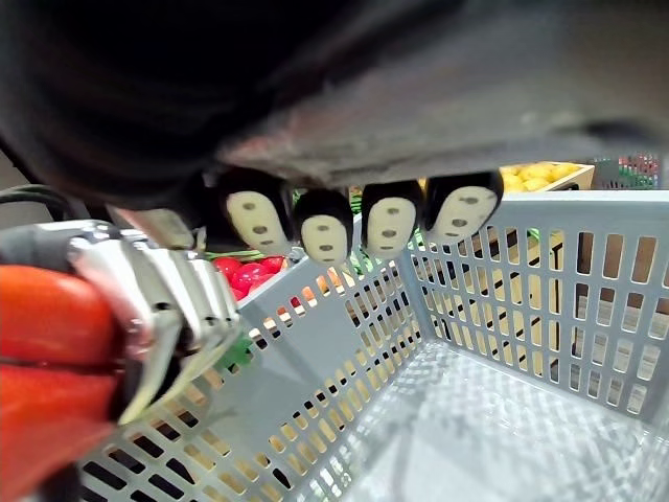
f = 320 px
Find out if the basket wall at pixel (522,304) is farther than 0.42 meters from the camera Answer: no
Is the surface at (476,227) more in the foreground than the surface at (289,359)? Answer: yes
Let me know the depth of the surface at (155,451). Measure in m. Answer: roughly 0.217 meters
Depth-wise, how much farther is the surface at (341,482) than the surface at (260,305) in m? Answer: roughly 0.039 meters
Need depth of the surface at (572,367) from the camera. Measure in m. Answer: roughly 0.263 meters
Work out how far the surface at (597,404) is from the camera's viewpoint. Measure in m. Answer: roughly 0.257 meters
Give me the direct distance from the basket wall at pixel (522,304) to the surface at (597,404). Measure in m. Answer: roughly 0.101 meters
